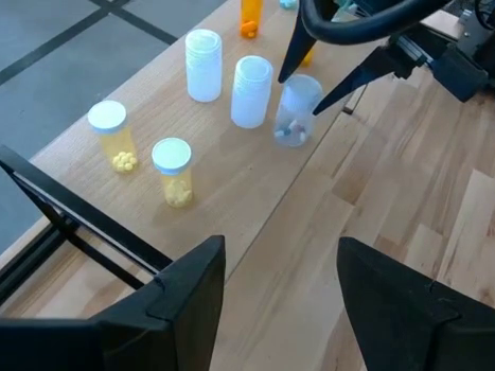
Input: After a vertical flip of this frame, where would the white cap at column 171, row 154 appear: left or right?
Output: left
Input: If the white cap at column 171, row 154 were shoved to the left across the picture, would it head toward the middle or the edge?
Output: the edge
